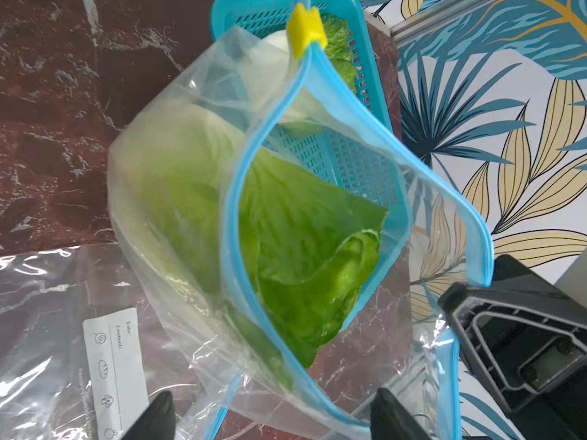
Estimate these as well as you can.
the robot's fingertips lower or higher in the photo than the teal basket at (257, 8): lower
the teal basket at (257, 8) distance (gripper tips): 0.32 metres
